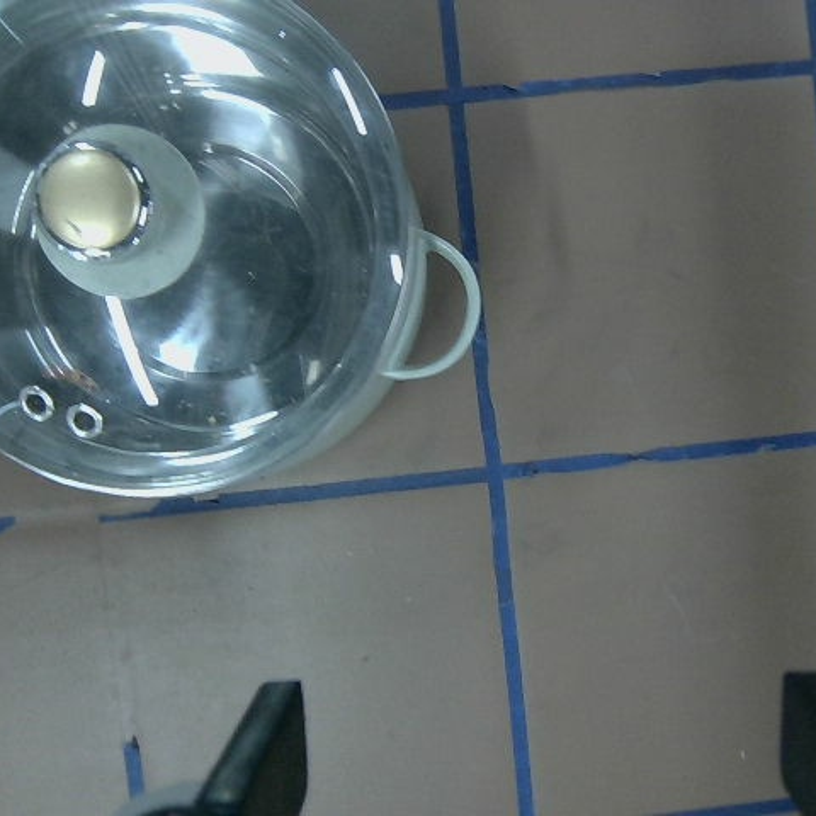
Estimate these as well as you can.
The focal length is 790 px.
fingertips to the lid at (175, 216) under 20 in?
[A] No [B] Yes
B
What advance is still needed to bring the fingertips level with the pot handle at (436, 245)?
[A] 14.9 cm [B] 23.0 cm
B
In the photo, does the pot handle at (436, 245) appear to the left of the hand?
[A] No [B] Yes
B
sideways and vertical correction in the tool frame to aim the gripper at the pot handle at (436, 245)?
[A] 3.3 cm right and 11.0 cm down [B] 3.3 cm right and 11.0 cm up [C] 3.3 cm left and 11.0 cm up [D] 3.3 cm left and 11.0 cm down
C
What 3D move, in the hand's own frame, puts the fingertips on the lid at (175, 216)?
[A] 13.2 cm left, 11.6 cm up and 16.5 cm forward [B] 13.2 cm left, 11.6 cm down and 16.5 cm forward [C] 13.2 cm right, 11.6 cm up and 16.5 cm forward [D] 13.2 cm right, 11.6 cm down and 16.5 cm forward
A
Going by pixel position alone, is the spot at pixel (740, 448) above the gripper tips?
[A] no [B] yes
B
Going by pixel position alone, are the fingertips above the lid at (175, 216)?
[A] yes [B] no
B
